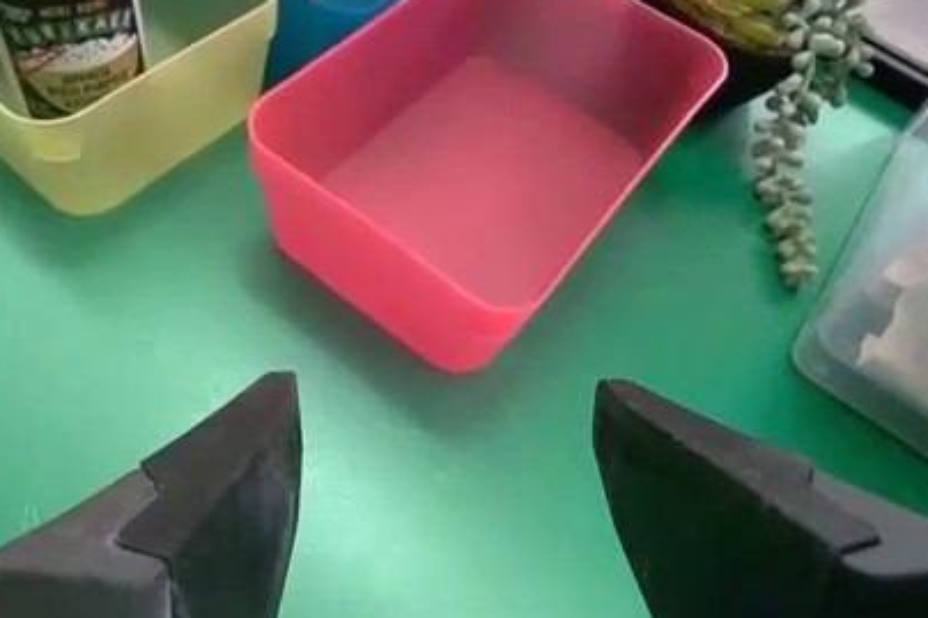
**Question:** sideways offset the pink tray seen at (478, 182) vs gripper
(Unit: mm) Format: JSON Count left as positive.
**Answer:** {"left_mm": -34}

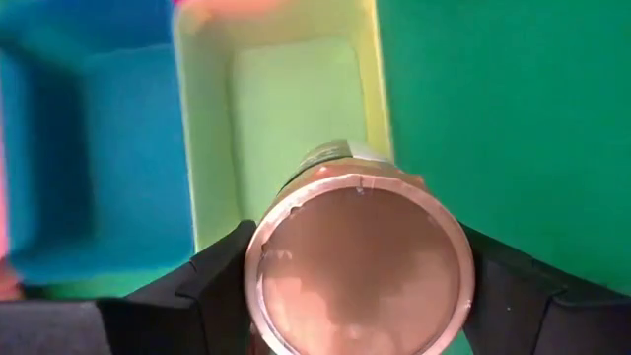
**Question:** sideways offset the round jar seen at (360, 266) vs gripper
(Unit: mm) Format: JSON Count left as positive.
**Answer:** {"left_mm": -2}

